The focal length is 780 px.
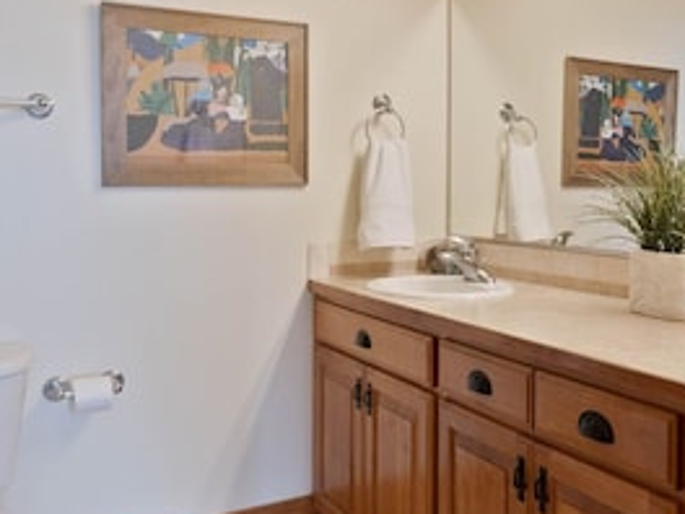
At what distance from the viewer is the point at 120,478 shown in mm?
2362

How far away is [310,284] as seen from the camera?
250 centimetres

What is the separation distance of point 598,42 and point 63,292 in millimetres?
1634

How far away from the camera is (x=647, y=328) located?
160cm

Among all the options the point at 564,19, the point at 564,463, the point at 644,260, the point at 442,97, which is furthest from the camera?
the point at 442,97

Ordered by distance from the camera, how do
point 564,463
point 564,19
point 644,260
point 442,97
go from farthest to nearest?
point 442,97 → point 564,19 → point 644,260 → point 564,463

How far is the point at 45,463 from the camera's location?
2.28 metres

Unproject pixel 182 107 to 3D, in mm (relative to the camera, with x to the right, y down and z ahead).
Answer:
(-439, -431, 2290)

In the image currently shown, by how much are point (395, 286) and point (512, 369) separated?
0.81 metres

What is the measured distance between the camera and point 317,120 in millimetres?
2480

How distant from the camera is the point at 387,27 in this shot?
8.42 ft

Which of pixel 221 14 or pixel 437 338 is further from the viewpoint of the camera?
pixel 221 14

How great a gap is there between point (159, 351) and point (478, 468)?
106cm

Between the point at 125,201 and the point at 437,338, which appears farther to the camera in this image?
the point at 125,201

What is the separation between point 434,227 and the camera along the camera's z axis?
2.70 metres

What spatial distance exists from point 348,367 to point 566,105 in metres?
1.00

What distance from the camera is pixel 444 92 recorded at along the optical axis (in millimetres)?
2672

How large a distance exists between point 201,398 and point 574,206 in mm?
1235

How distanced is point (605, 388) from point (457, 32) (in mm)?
1653

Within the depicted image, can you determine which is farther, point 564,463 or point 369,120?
point 369,120

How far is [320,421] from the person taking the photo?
2507mm

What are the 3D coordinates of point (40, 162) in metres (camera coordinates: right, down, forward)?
(-0.77, -0.26, 2.18)

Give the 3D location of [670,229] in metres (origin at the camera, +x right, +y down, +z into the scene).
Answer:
(0.76, -0.06, 1.73)
